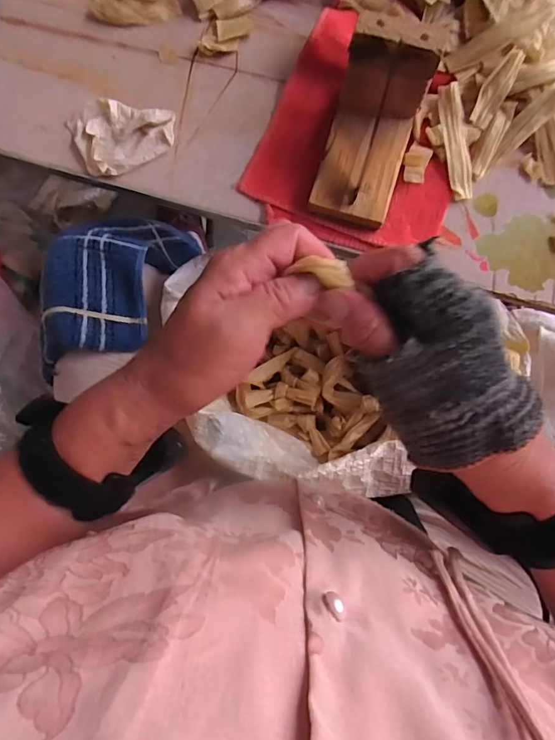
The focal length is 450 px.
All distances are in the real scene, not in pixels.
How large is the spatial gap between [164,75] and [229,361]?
303mm

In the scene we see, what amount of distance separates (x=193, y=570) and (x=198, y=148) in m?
0.328

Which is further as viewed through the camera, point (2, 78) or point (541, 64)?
point (2, 78)

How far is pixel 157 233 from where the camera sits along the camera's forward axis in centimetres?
47.3

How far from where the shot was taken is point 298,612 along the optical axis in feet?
0.580

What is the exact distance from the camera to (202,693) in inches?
5.52

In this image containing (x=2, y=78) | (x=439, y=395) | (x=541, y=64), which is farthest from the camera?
(x=2, y=78)

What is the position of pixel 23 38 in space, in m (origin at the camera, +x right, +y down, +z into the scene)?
(-0.219, -0.286, 0.385)

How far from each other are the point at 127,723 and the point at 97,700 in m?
0.013

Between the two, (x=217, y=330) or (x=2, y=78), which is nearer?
(x=217, y=330)

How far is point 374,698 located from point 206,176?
1.171ft

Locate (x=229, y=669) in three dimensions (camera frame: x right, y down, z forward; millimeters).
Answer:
(-16, 100, 148)

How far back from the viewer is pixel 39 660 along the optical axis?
14.6 centimetres

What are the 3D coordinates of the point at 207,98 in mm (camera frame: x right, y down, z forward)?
(-59, -227, 374)

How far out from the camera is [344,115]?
349mm

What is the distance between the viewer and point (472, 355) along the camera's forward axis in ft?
0.642

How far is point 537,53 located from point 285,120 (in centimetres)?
19.5

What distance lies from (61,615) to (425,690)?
13.4cm

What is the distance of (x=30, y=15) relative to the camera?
1.265 feet

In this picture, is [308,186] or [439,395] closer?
[439,395]

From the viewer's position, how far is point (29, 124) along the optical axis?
0.380 meters

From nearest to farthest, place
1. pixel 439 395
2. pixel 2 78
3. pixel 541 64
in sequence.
1. pixel 439 395
2. pixel 541 64
3. pixel 2 78

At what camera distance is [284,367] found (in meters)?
0.506
